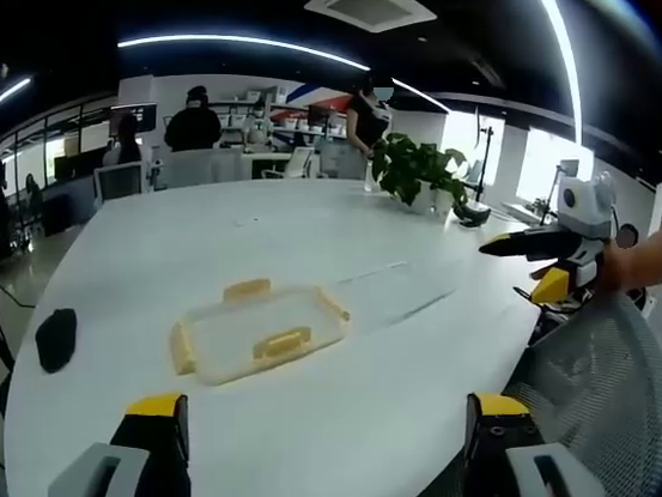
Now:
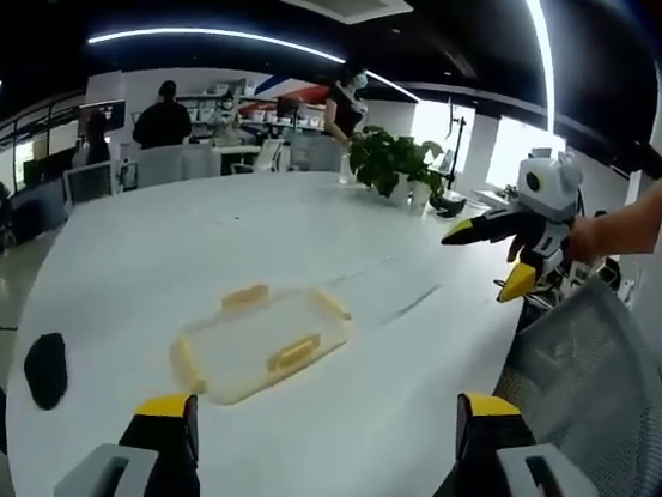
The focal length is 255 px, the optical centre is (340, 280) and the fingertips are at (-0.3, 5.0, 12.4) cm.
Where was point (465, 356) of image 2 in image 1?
[473, 361]
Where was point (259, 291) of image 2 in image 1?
[260, 285]
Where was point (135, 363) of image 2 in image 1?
[137, 342]
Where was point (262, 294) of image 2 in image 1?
[264, 287]
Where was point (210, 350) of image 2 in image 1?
[207, 336]
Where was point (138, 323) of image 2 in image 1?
[145, 308]
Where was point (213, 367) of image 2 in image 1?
[207, 351]
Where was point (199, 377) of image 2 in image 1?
[190, 358]
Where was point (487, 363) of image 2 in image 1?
[493, 372]
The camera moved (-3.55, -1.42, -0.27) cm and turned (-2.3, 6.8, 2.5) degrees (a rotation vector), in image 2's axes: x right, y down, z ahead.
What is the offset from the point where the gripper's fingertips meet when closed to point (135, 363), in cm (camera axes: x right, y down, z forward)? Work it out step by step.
In image 1: (137, 342)
Lens distortion: too large to triangulate
Depth: about 18.8 cm
Right of the camera: about -21.2 cm
Down from the camera: about 8.6 cm
From the fingertips = (right, down, depth) - fingertips = (-21.2, 8.6, 18.8) - (-0.3, 5.0, 12.4) = (-20.9, 3.6, 6.4) cm
Between the fingers? no
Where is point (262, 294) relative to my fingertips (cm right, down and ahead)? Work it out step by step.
In image 1: (264, 287)
Lens distortion: small
Without the rotation = (264, 287) rotated by (2.3, -6.8, -2.5) degrees = (230, 281)
Shift in x = 230 - 262 = -32 px
Pixels from centre = 230 - 340 = -110 px
Depth = (focal length * move right - pixels from centre * move ahead) / shift = (255 * (-3.55) - (-110) * (-0.27)) / (-32) = (-905.25 - 29.7) / (-32) = -934.95 / (-32) = 29.2 cm
Right of the camera: about -9.2 cm
Down from the camera: about 1.7 cm
From the fingertips = (right, down, depth) - fingertips = (-9.2, 1.7, 29.2) - (-0.3, 5.0, 12.4) = (-8.9, -3.3, 16.8) cm
Between the fingers? no
